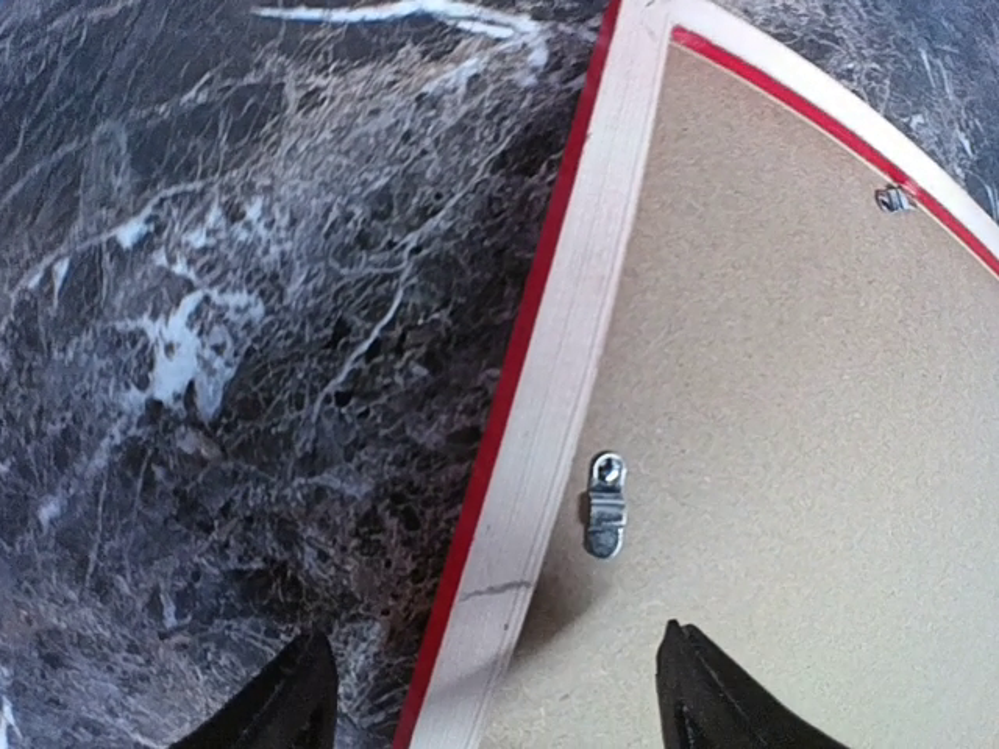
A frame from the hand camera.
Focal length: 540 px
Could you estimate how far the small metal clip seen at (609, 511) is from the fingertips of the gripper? 1.6 in.
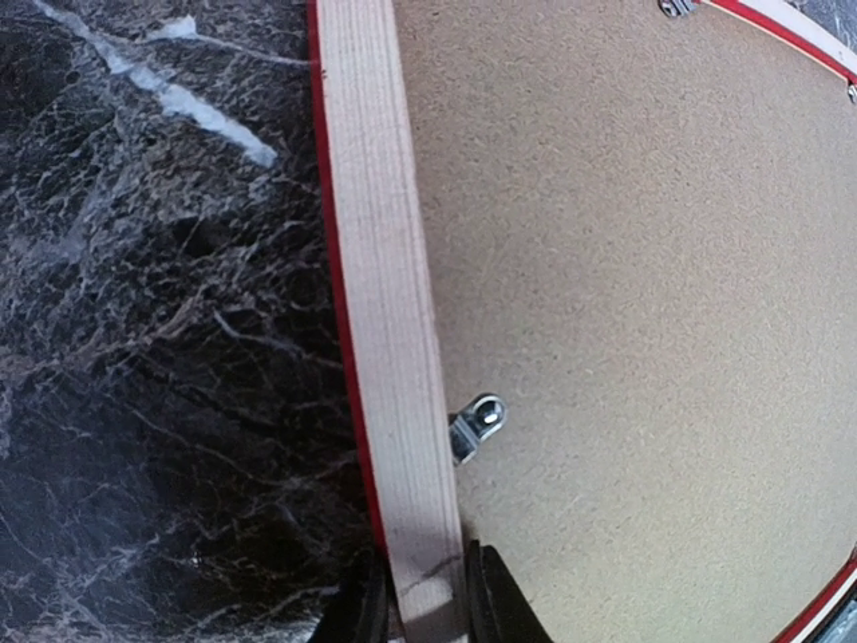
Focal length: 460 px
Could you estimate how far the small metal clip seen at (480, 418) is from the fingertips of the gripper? 1.4 in.
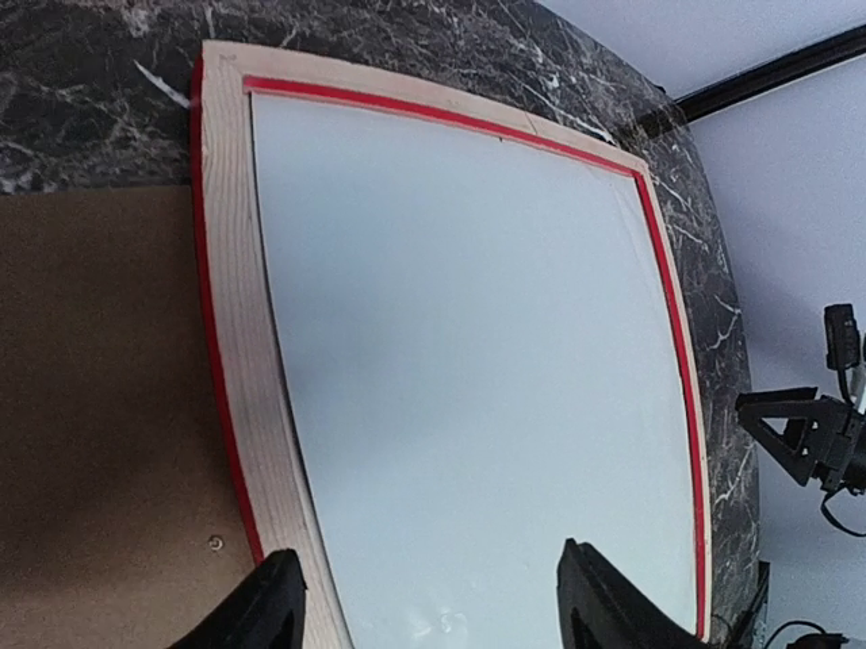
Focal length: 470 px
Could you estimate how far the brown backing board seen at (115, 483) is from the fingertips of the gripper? 3.7 in.
